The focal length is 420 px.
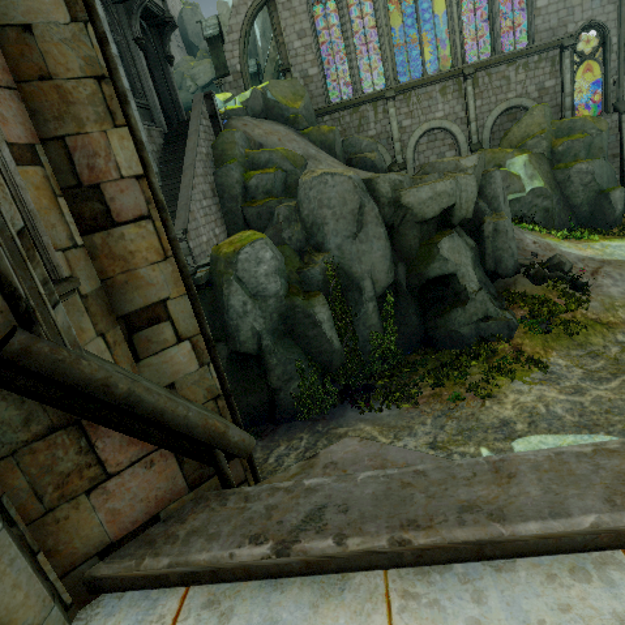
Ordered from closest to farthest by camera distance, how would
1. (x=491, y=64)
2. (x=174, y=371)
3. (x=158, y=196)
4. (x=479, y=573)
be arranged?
1. (x=479, y=573)
2. (x=158, y=196)
3. (x=174, y=371)
4. (x=491, y=64)

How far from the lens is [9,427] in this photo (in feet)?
7.65

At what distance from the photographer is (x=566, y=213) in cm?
2520

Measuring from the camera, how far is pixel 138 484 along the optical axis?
2830 millimetres

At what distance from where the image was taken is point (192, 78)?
161ft

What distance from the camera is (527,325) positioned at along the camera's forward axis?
17.1 meters

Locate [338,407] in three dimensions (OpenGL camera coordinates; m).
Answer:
(0.98, -3.67, -15.77)

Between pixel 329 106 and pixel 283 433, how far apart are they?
22534 mm

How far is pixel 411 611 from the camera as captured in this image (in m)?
2.18

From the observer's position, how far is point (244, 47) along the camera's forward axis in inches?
1106

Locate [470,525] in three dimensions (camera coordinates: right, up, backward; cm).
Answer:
(90, -122, -235)

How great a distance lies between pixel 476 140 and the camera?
28365 mm

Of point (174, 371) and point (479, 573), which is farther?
point (174, 371)

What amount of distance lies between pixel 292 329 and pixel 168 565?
12.7 metres

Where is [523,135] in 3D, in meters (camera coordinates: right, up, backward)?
(12.98, 10.84, -26.69)

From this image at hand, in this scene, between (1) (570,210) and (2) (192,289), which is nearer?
(2) (192,289)

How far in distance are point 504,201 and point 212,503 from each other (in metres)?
21.0

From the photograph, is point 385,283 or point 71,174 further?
point 385,283

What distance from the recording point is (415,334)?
17.9 metres

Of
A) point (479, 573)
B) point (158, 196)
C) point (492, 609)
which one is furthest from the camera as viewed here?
point (158, 196)

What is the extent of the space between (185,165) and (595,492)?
19057mm

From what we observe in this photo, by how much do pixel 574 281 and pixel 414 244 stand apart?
7.83m

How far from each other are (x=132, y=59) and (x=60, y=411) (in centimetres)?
2341
